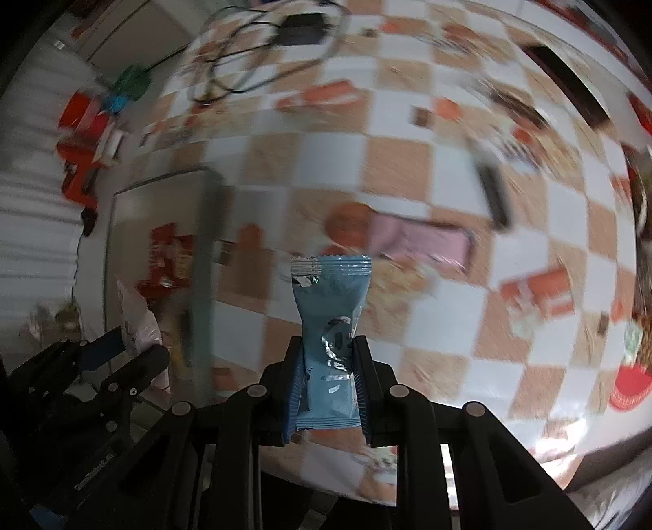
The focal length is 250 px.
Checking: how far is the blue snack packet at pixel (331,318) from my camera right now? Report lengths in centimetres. ~11.0 centimetres
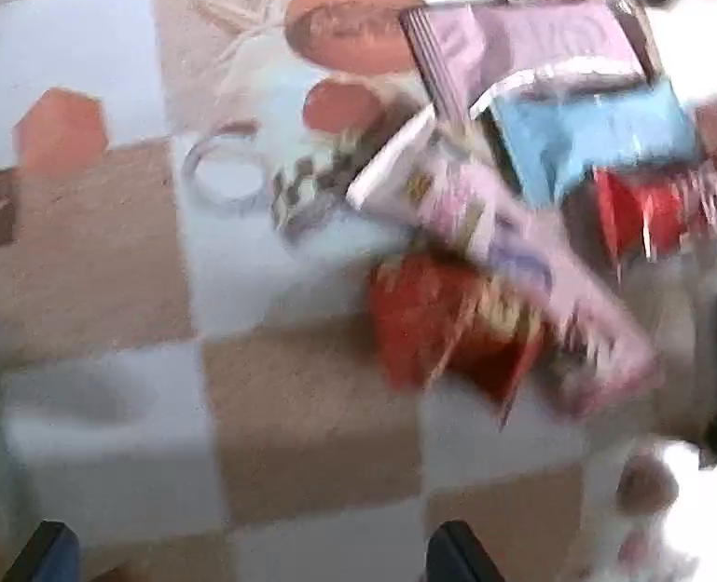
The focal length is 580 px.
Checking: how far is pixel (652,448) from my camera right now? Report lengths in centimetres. ~17.7 centimetres
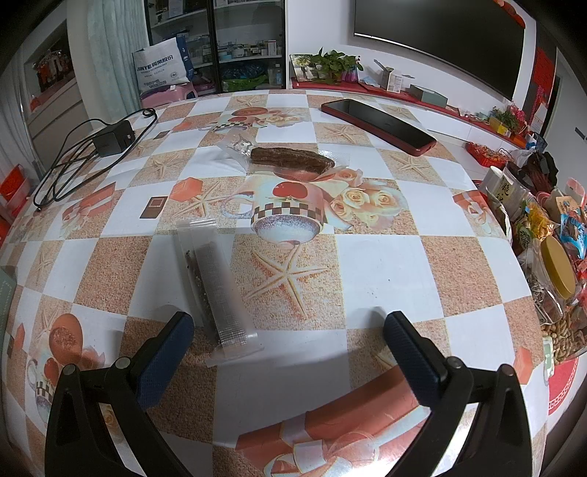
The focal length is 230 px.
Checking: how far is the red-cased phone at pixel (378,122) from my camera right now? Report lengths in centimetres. ~23.8 centimetres
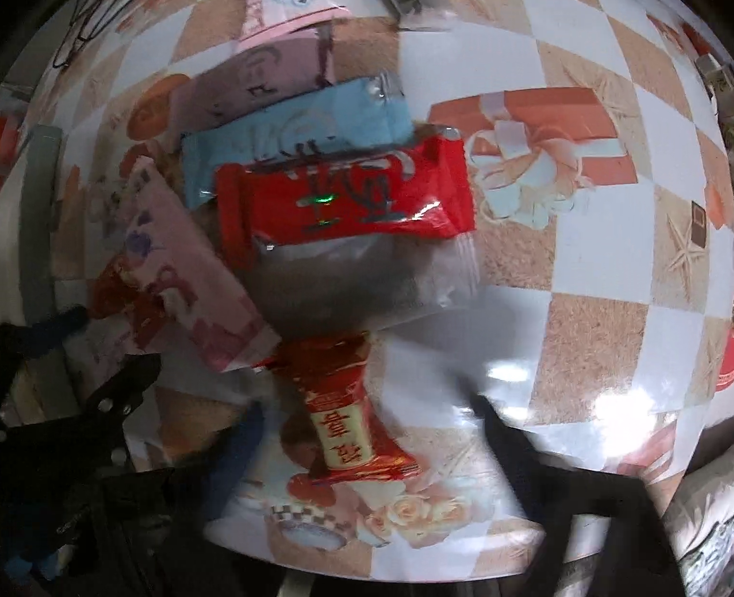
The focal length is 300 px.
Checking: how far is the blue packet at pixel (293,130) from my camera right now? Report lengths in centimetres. ~8.8 centimetres
